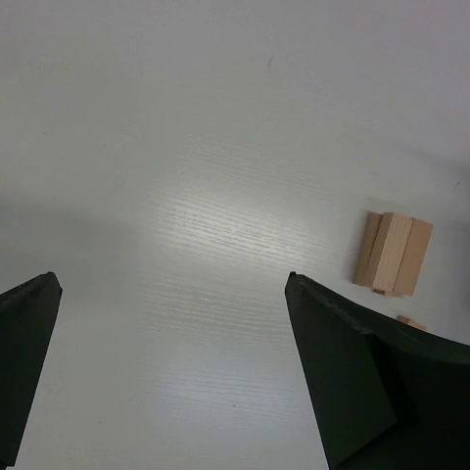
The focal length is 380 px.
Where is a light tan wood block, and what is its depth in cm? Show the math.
Location: (390, 245)
Opposite edges: (377, 289), (398, 214)
Size in the image = sqrt((398 - 377)**2 + (289 - 214)**2) = 78 px
Physical size ~ 7.6 cm
Depth = focal length * physical size / size in the image = 380 * 7.6 / 78 = 37.0 cm
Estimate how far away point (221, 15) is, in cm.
34.0
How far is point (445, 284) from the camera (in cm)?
42.0
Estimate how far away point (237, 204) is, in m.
0.357
